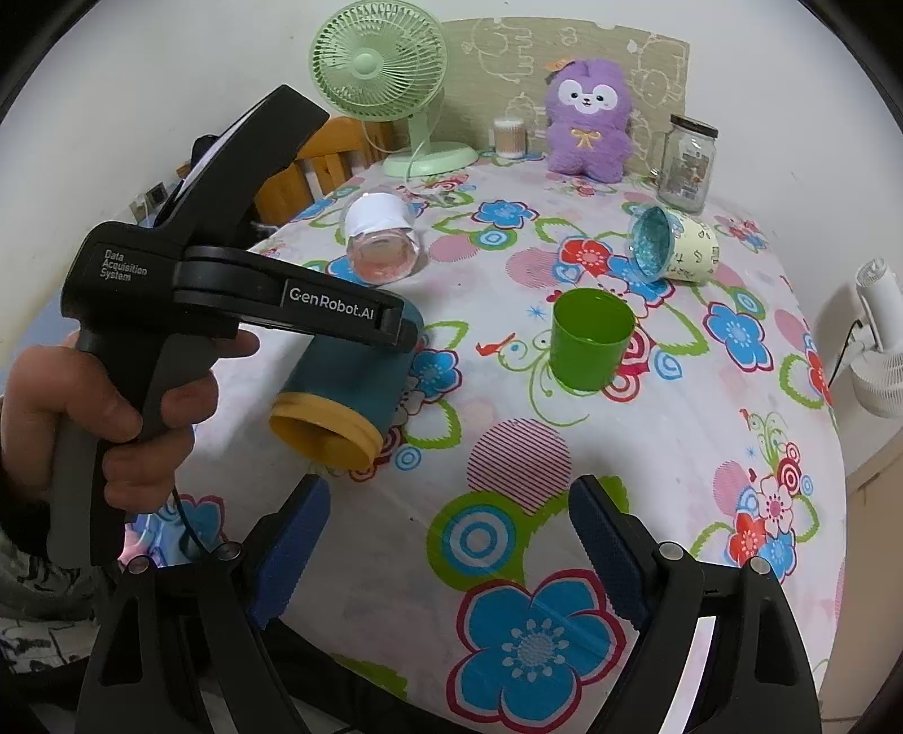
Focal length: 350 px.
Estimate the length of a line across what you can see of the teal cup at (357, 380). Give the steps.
True size ≈ 6.0 cm
Edge pixels: (300, 357), (401, 398)
Size in the image = √((401 - 300)² + (398 - 357)²) = 109 px
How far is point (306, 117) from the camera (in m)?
0.10
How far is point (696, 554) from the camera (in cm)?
13.9
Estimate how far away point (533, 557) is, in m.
0.16
